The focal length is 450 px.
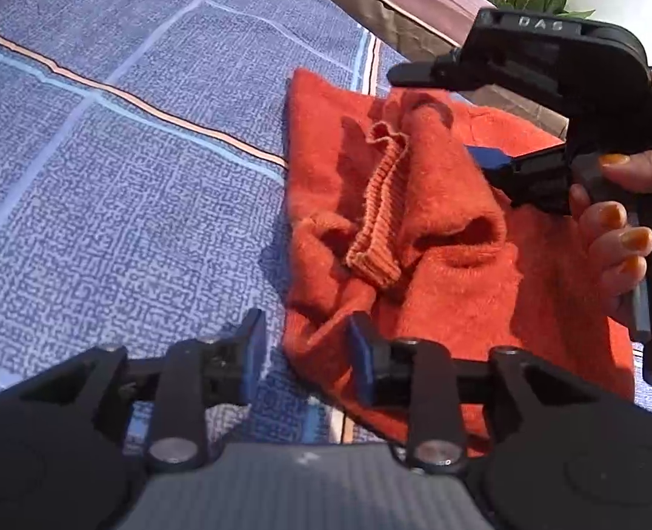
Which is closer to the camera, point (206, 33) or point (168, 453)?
point (168, 453)

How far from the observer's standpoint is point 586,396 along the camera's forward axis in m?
0.08

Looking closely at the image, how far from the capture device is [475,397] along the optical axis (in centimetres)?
9.5

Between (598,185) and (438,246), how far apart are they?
7.6 centimetres

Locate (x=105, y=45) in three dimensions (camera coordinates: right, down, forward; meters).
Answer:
(-0.112, -0.110, 0.192)

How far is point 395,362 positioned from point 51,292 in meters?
0.10

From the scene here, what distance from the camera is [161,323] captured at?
0.14m

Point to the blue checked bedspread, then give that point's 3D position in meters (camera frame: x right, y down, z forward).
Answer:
(59,125), at (-0.109, -0.055, 0.156)

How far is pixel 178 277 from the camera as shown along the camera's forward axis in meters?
0.15

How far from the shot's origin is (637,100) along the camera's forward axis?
137mm

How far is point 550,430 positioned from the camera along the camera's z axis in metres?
0.07

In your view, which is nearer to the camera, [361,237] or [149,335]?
[149,335]

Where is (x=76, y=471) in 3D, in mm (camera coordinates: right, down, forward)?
(-35, 31, 53)

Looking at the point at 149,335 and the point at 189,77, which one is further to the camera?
the point at 189,77

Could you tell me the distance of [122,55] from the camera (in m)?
0.19

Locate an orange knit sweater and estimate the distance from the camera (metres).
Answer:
[422,234], 0.179 metres

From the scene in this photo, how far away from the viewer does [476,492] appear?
57mm

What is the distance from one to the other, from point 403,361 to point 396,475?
4.2cm

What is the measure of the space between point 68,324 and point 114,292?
0.02 m
